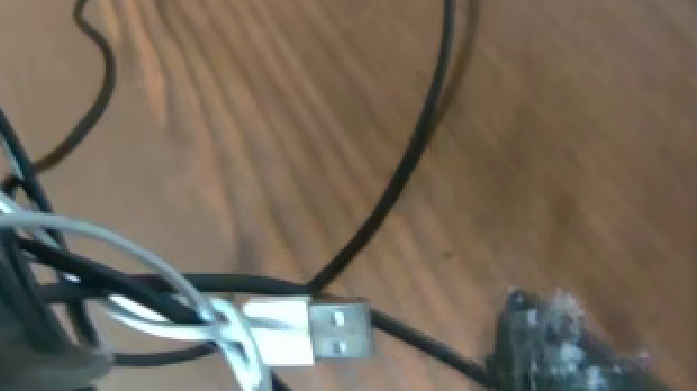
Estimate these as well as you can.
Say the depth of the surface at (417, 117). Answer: 0.318 meters.
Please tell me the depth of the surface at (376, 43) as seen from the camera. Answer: 0.334 meters.
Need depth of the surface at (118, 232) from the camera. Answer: 0.334 meters.
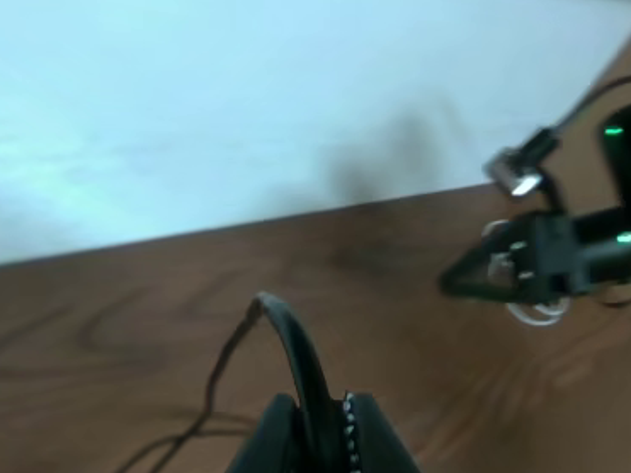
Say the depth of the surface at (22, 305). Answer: 0.539 meters.
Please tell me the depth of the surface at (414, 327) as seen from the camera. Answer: 0.702 meters.
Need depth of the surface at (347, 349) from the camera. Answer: 0.641 meters.
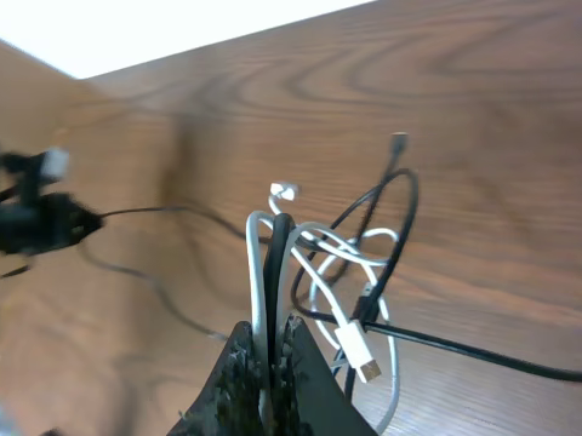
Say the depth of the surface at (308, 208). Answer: 0.485 meters.
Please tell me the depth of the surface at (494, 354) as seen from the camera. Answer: 0.344 meters.
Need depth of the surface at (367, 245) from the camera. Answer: 0.430 meters.
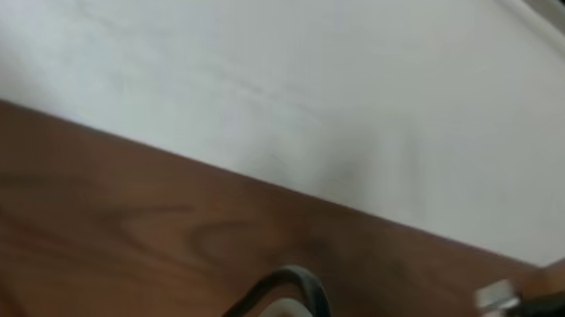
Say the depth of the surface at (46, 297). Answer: 0.448 meters.
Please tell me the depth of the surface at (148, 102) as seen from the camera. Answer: 0.540 meters.
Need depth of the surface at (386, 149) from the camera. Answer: 0.636 meters.
